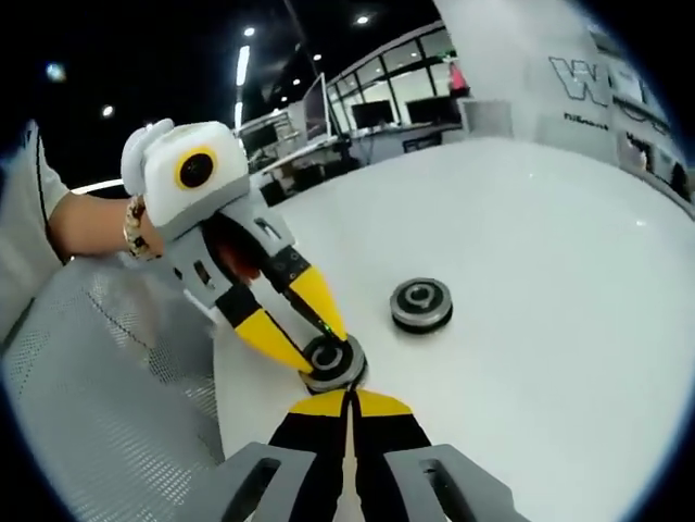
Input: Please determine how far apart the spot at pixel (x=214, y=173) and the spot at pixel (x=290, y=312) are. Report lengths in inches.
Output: Around 5 inches.
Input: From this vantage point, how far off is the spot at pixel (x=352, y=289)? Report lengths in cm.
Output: Around 21 centimetres.
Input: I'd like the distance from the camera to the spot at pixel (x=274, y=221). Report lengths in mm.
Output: Around 149 millimetres.
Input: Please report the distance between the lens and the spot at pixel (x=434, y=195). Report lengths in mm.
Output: Around 331 millimetres.
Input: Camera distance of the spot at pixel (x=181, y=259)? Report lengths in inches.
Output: Around 5 inches.
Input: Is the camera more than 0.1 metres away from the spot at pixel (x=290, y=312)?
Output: Yep.
